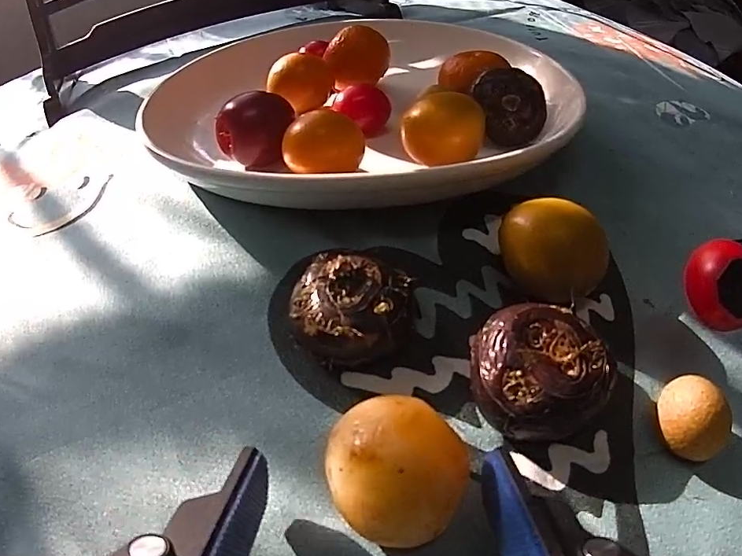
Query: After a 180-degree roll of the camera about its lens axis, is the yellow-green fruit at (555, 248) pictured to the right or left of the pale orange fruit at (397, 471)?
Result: Left
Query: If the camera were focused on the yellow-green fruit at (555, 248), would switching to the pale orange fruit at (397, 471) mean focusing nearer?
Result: Yes
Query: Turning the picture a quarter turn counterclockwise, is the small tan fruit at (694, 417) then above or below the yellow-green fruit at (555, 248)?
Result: Above
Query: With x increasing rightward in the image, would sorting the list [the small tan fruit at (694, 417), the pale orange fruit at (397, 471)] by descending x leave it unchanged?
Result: Yes
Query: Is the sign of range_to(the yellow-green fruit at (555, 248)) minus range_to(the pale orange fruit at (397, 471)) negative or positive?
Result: Positive
